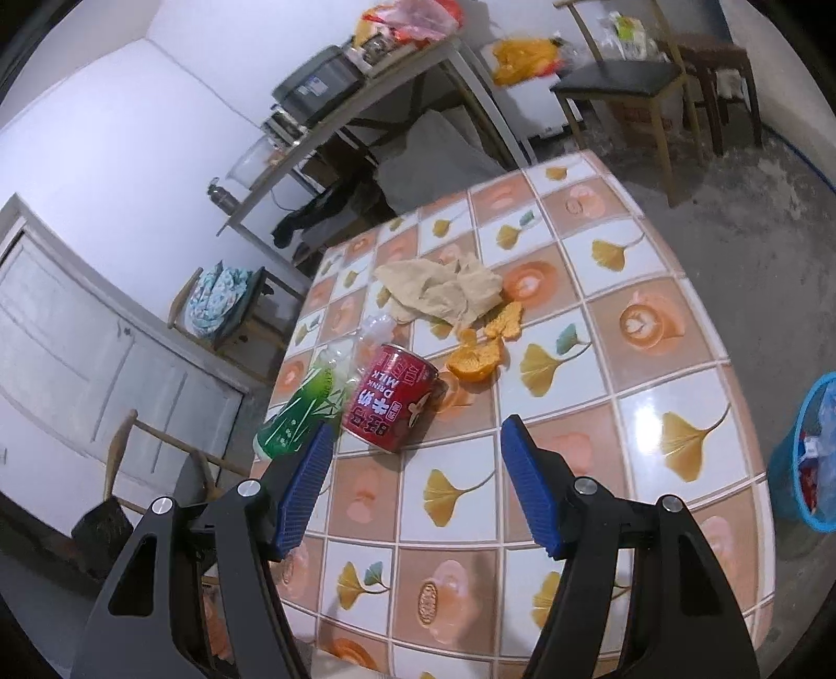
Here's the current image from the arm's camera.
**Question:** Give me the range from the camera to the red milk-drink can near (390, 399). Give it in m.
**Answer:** 0.28 m

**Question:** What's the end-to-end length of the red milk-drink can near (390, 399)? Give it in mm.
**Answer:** 88 mm

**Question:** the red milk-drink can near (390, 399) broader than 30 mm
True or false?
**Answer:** True

